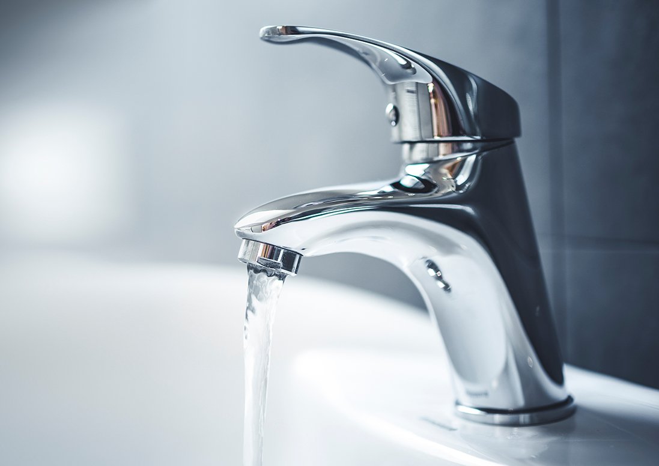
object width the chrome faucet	105 millimetres
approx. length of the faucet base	52 millimetres
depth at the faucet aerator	384 millimetres
